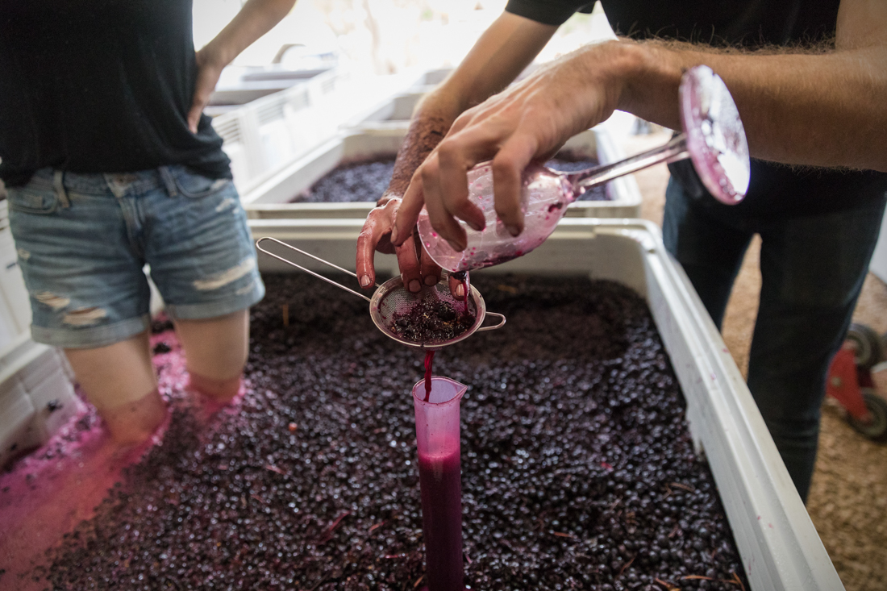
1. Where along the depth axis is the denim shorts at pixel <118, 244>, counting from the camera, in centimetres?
Approximately 100.3 centimetres.
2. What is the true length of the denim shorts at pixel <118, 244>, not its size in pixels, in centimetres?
39.0 centimetres, roughly.
